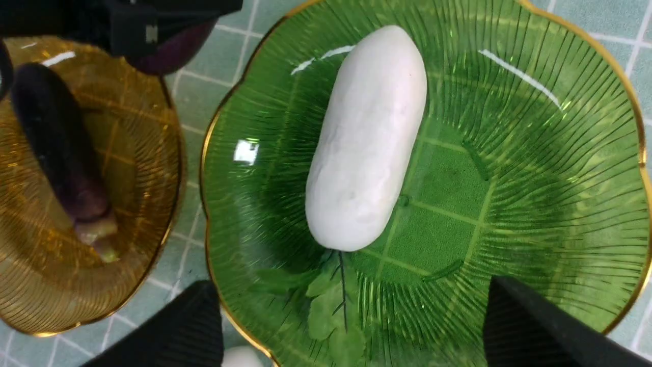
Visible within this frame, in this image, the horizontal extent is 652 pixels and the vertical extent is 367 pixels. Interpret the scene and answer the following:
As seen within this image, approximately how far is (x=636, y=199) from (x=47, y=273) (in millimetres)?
406

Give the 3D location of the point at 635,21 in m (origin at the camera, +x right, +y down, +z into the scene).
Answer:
(0.158, -0.090, 0.243)

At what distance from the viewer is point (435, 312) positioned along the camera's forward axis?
0.270m

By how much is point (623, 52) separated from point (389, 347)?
0.682 feet

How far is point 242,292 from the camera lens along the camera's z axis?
28.2 centimetres

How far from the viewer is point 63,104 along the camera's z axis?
0.336 metres

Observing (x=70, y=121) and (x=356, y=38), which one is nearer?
(x=356, y=38)

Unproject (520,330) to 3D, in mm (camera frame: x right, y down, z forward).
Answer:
(38, 29, 97)

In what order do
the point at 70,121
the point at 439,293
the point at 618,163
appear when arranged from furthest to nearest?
the point at 70,121, the point at 439,293, the point at 618,163

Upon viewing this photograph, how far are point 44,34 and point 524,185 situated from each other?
9.89 inches

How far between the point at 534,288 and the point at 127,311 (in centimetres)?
28.5

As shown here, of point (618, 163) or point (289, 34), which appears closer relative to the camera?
point (618, 163)

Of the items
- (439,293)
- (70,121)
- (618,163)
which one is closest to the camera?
(618,163)

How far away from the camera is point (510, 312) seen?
10.1cm

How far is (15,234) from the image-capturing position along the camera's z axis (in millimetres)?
388

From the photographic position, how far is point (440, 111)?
27.1 cm

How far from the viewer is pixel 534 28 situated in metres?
0.240

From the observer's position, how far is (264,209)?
0.988 ft

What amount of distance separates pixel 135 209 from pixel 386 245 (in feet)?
0.646

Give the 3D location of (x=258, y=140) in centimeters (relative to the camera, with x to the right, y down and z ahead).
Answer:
(-5.0, -3.3, 29.8)

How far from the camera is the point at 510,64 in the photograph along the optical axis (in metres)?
0.250

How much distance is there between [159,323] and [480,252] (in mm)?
208
